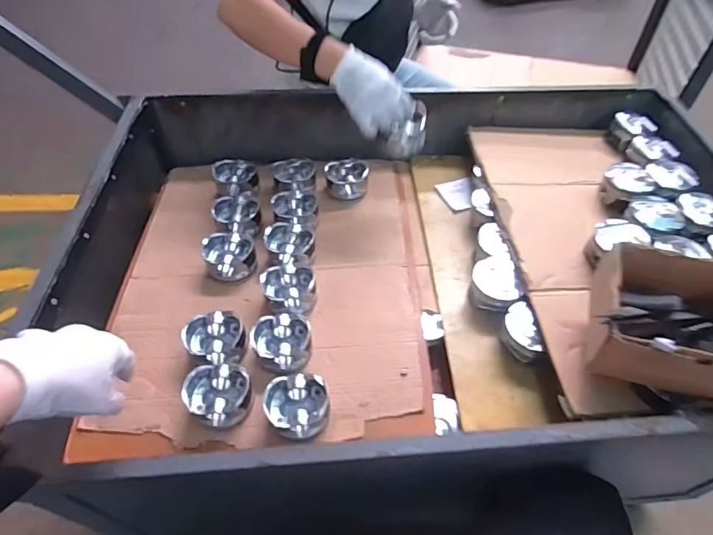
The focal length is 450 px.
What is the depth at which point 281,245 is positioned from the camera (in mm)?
809

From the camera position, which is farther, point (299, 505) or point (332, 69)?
point (299, 505)

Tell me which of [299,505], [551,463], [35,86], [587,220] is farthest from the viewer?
[35,86]

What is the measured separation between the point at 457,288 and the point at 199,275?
44.6 centimetres

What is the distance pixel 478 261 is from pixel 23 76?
1.68 metres

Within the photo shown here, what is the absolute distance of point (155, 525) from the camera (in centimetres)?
94.5

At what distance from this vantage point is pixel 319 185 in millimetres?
933

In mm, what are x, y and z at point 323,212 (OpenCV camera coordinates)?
(-64, -110, 911)

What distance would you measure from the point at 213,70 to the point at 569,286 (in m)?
1.88

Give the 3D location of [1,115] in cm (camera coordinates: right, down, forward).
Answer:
(-119.8, -51.5, 161.8)

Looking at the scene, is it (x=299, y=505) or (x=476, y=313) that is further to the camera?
(x=299, y=505)

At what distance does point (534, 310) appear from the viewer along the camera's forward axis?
2.210 feet

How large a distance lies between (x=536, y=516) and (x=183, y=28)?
2.20m

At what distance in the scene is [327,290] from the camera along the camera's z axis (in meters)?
0.80

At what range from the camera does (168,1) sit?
1.97 m

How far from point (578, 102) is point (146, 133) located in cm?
88.3

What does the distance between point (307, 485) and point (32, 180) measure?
1.56 metres

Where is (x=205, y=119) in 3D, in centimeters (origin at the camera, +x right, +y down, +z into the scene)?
(-30.2, -30.0, 93.5)

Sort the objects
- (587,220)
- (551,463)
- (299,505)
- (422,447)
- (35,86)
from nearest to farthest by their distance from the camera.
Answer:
(422,447), (551,463), (587,220), (299,505), (35,86)

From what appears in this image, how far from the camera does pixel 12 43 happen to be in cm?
79.7

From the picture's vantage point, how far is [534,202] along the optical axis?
32.17 inches

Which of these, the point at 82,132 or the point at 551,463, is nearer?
the point at 551,463

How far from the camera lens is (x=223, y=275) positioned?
0.78m
